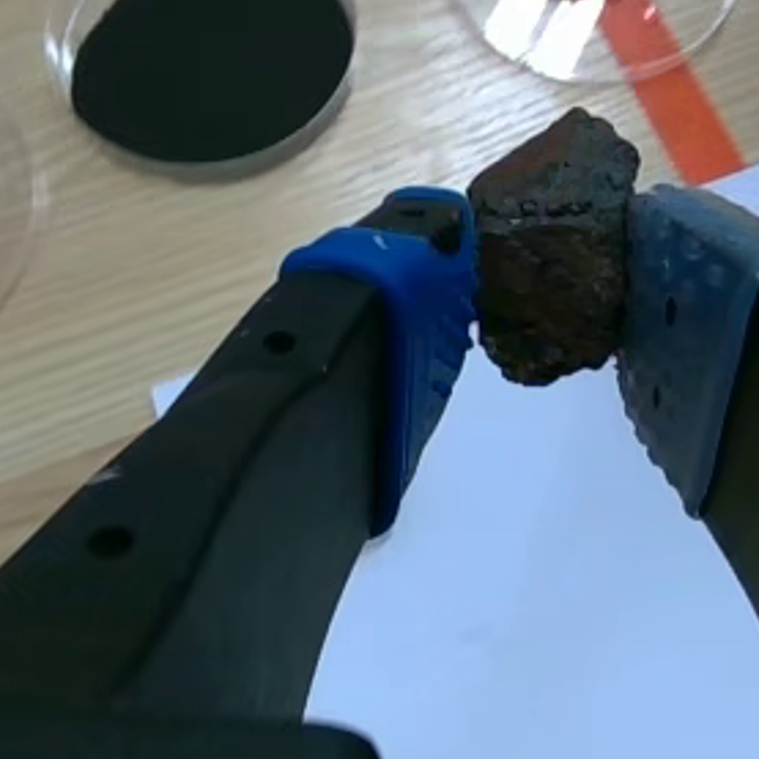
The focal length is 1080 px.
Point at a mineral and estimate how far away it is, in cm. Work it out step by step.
Position in the image: (554, 237)
Edge pixels: (478, 247), (628, 247)
Apparent span = 628 - 478 = 150 px
Actual span ≈ 2.0 cm
Depth = focal length * actual span / apparent span = 1080 * 2.0 / 150 = 14.4 cm
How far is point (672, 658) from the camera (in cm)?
25.8
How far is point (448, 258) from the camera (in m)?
0.130
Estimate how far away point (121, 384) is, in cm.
27.9
